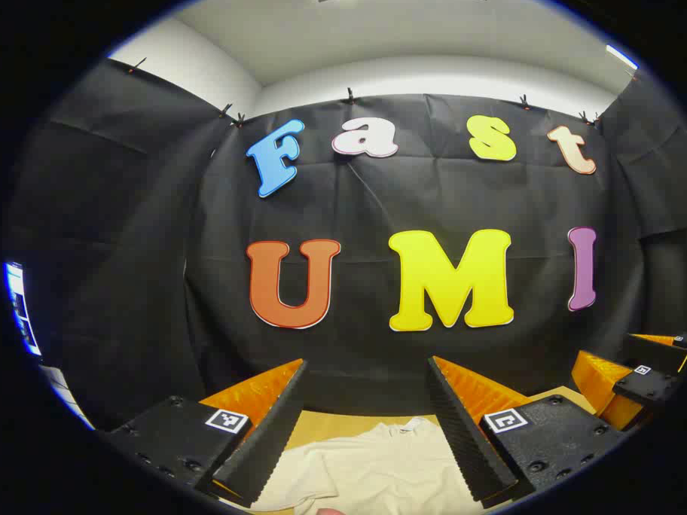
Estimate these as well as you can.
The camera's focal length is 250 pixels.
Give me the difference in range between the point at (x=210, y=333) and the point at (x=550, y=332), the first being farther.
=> About 267 mm.
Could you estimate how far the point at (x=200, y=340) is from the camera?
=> About 724 mm.
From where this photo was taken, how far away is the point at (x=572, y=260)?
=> About 448 mm.
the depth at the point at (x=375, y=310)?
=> About 612 mm.
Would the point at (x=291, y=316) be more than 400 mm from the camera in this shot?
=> Yes.
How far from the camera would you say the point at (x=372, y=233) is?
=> About 653 mm.
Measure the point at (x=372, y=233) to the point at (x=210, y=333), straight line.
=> About 679 mm.
